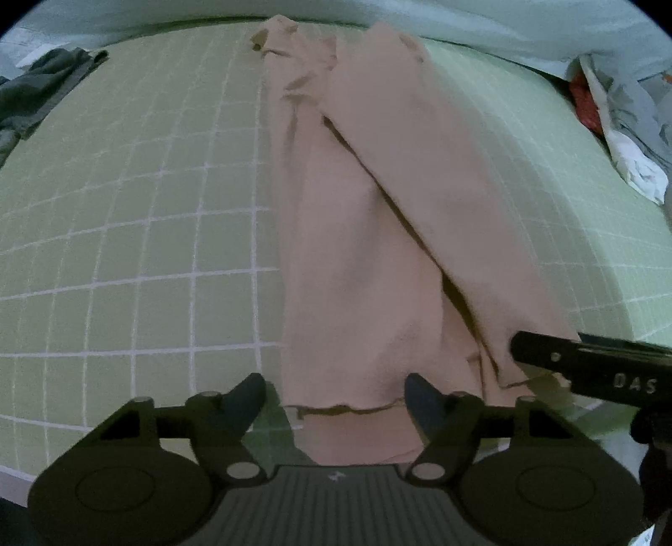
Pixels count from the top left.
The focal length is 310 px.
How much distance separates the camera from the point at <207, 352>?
Roughly 6.3 inches.

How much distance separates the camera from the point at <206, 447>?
Roughly 2.6 inches.

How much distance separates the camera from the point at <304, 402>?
Roughly 5.8 inches.

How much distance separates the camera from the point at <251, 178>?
Roughly 8.2 inches.

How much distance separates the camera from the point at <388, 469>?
Roughly 2.4 inches.

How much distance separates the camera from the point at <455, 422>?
Roughly 3.2 inches.

